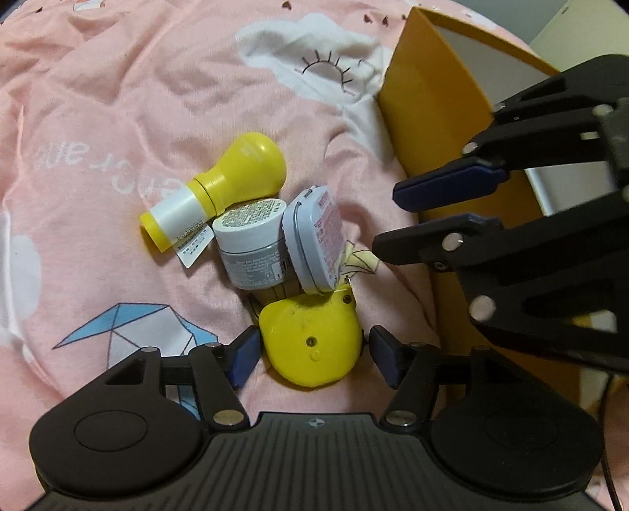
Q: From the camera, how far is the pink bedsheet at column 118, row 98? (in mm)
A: 148 millimeters
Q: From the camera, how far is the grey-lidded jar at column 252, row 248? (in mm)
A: 133 millimeters
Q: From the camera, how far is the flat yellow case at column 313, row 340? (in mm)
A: 143 millimeters
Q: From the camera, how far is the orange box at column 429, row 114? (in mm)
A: 178 millimeters
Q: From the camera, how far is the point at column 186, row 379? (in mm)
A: 91 millimeters
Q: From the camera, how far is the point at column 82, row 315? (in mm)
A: 100 millimeters
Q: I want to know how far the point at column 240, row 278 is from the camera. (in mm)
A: 141 millimeters
